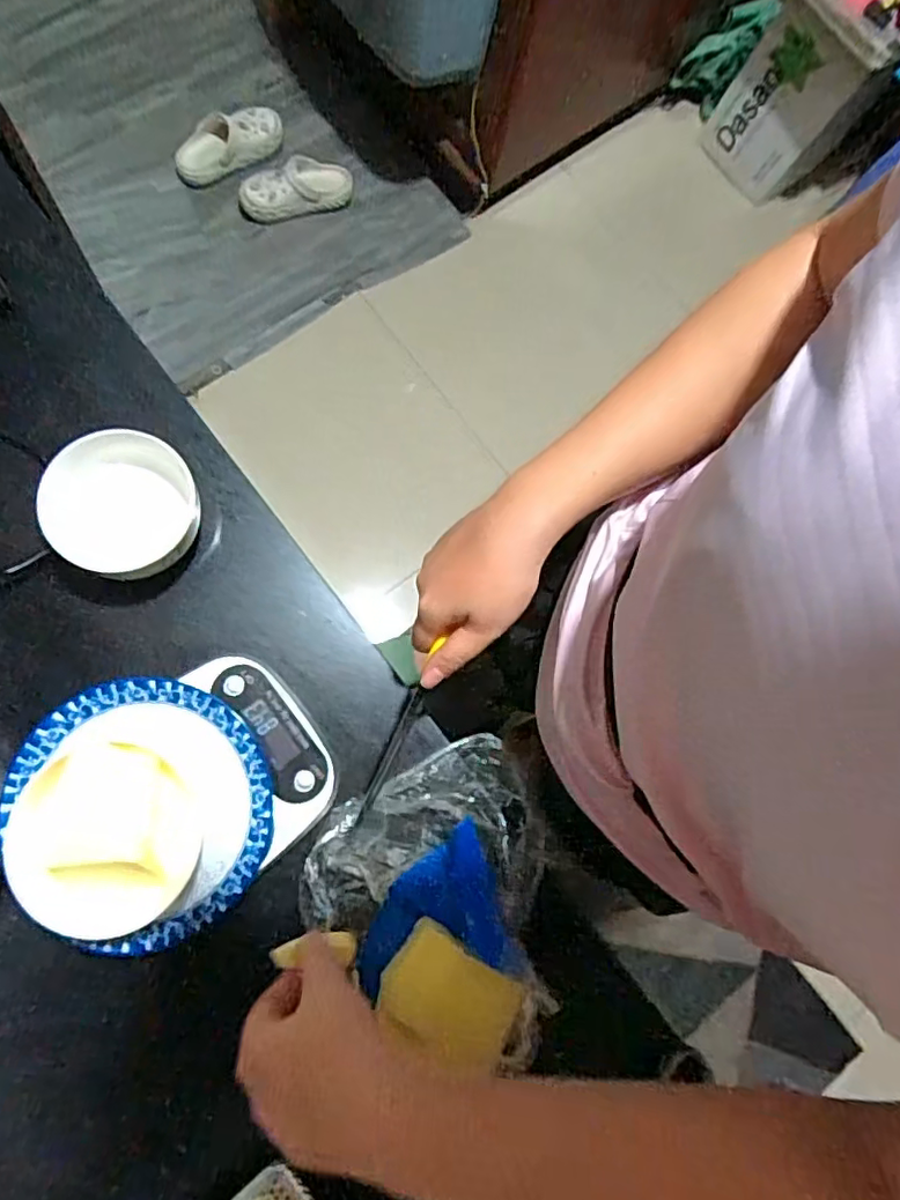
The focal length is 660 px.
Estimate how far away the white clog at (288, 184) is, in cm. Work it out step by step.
Opposite edges: (238, 199), (352, 175)
Actual size ≈ 26.1 cm
Size in the image = sqrt((352 - 238)^2 + (199 - 175)^2) = 116 px
Depth = focal length * actual size / size in the image = 660 * 26.1 / 116 = 148.5 cm
